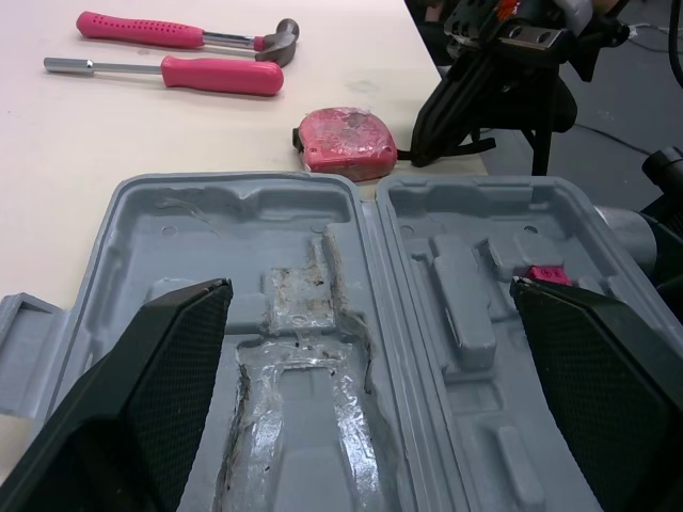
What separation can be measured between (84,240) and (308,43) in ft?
0.907

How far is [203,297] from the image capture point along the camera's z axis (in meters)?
0.086

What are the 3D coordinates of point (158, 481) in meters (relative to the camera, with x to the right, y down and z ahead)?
(-0.028, 0.035, 0.064)

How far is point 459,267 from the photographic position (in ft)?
0.649

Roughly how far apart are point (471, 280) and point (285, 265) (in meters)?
0.088

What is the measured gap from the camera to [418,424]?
0.151m

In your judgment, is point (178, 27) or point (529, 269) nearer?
point (529, 269)

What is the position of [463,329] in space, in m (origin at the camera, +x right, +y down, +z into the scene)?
(0.053, 0.029, 0.174)

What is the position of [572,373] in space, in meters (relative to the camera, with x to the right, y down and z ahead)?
(0.044, 0.021, 0.076)

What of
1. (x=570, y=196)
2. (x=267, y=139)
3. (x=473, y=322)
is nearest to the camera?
(x=473, y=322)

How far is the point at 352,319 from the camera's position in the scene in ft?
0.574

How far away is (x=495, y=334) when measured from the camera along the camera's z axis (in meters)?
0.183

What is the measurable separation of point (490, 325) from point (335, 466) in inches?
3.37

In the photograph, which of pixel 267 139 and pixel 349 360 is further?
pixel 267 139

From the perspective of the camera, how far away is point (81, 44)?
0.350m

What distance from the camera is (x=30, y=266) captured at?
0.197 m

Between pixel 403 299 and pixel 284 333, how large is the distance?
54 mm

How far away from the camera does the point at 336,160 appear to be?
240mm

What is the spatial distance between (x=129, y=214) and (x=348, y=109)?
15.1 centimetres

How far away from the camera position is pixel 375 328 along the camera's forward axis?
177 mm

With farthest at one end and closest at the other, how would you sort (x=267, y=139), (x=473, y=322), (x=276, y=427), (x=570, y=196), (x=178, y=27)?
(x=178, y=27)
(x=267, y=139)
(x=570, y=196)
(x=473, y=322)
(x=276, y=427)

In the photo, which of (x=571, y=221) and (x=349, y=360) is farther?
(x=571, y=221)

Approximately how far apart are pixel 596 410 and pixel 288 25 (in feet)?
1.277
